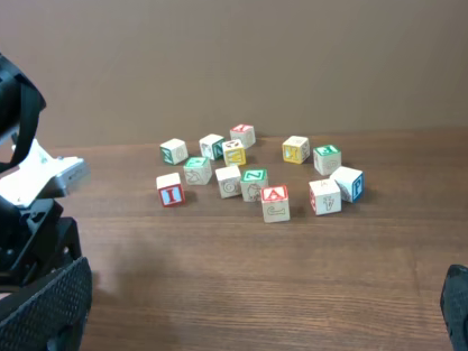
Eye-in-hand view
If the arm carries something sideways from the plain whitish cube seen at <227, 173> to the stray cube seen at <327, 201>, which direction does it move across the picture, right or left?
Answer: Right.
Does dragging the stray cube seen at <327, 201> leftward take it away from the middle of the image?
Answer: No.
